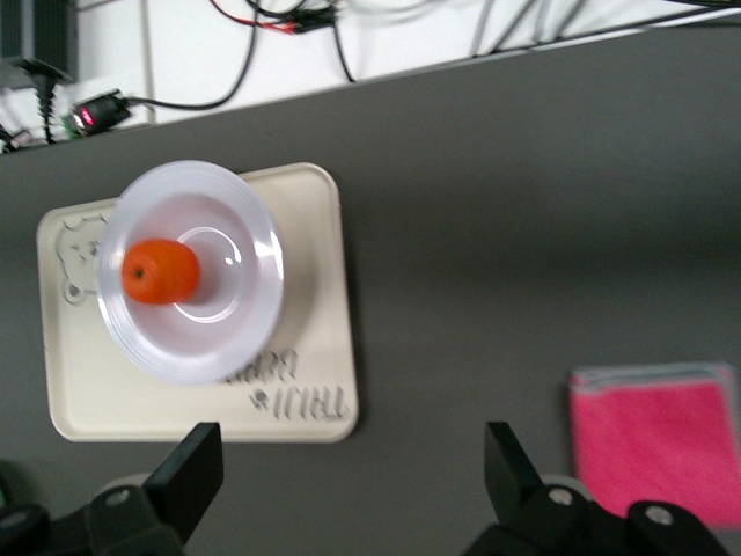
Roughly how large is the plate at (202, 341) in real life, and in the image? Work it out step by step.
True span ≈ 22.5 cm
Edge pixels: (190, 161), (190, 383)
Span in pixels = 383 - 161 = 222 px
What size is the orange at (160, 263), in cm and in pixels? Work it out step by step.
True span ≈ 6.3 cm
Edge pixels: (160, 239), (160, 304)
Span in pixels = 304 - 239 = 65 px
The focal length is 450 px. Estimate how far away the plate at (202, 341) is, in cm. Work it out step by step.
Depth = focal length × true span / span in pixels = 450 × 22.5 / 222 = 45.6 cm
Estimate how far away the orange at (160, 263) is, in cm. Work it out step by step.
Depth = focal length × true span / span in pixels = 450 × 6.3 / 65 = 43.6 cm
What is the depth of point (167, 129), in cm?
49.4
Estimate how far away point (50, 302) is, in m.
0.54
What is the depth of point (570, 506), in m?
0.10
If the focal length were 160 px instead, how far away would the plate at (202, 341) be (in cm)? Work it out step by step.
Depth = focal length × true span / span in pixels = 160 × 22.5 / 222 = 16.2 cm
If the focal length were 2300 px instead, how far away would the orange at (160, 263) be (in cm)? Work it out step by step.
Depth = focal length × true span / span in pixels = 2300 × 6.3 / 65 = 222.9 cm
